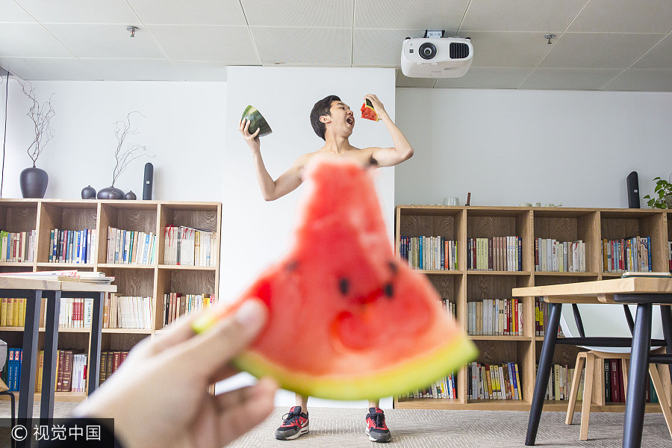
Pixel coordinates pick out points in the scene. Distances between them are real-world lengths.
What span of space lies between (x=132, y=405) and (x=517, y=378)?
4053mm

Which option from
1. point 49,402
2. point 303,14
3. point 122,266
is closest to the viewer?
point 49,402

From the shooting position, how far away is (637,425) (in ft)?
5.68

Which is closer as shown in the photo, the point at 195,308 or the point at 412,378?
the point at 412,378

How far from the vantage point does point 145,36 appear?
362cm

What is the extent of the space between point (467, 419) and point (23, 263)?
3239 mm

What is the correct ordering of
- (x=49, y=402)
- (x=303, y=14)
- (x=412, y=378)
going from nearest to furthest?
(x=412, y=378) < (x=49, y=402) < (x=303, y=14)

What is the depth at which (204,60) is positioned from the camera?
3.98 metres

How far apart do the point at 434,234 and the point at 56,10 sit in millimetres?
2986

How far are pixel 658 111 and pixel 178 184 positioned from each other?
3915mm

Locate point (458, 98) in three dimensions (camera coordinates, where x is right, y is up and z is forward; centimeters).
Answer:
(99, 102, 443)

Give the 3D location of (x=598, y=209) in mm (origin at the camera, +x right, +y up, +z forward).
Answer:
(1903, 106, 3947)

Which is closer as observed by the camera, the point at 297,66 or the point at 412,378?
the point at 412,378

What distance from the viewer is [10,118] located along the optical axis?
432cm

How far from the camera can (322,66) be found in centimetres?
400

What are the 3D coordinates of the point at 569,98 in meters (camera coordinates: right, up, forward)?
(1.90, 1.03, 4.44)

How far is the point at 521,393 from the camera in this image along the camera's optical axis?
13.1 ft

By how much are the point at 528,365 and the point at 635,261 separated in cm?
113

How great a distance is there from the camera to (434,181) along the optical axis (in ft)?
14.3

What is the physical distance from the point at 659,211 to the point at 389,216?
2141mm

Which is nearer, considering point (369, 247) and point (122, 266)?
point (369, 247)

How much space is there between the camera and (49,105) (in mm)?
4352

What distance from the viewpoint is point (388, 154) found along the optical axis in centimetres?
158
